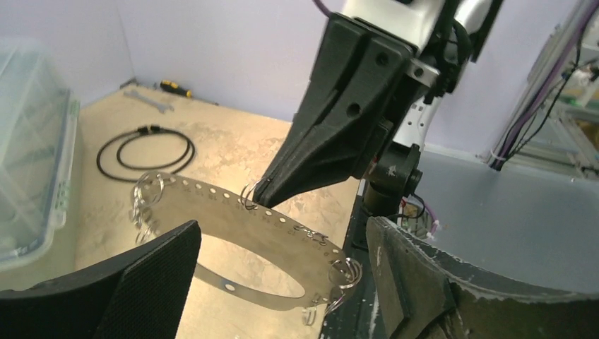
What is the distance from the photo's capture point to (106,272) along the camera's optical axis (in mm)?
79

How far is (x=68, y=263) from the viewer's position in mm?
394

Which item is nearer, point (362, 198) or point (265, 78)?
point (362, 198)

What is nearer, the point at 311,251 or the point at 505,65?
the point at 311,251

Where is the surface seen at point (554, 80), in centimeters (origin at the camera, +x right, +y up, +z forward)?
(49.3, 18.0, 59.2)

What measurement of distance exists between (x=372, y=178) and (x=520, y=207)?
37.1 cm

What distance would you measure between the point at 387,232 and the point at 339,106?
0.086 meters

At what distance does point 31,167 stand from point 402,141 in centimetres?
48.3

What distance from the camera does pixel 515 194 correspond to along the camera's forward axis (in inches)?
25.37

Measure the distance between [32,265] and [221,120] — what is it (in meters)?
0.514

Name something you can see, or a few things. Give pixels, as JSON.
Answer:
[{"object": "keyring", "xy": [234, 215]}]

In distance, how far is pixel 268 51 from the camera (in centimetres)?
74.6

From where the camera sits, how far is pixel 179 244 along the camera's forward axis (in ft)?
0.386

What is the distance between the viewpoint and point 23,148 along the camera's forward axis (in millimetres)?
340

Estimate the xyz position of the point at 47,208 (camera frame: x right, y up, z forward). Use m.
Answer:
(-0.302, -0.043, 0.353)

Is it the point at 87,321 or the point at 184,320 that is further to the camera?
the point at 184,320

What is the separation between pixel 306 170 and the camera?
191mm

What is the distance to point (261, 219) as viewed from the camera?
17.5 cm
